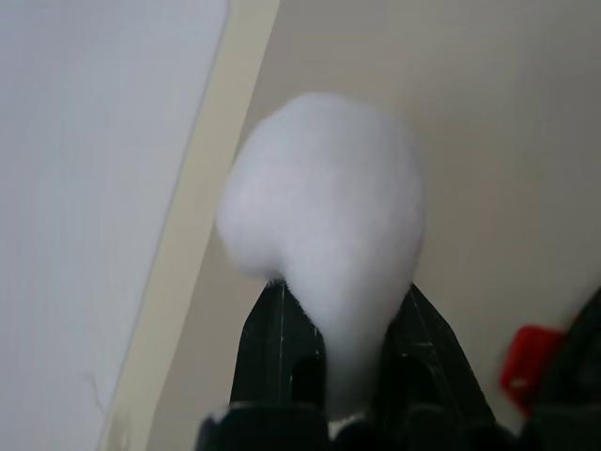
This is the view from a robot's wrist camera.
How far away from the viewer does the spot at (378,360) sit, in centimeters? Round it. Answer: Looks like 6 centimeters.
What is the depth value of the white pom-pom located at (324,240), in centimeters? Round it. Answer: 6 centimeters, roughly.
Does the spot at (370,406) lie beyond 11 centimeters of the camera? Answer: no
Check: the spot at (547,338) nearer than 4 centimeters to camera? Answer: no
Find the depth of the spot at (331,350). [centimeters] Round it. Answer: 6 centimeters.
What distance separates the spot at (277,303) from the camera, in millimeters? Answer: It's roughly 66 millimeters from the lens.
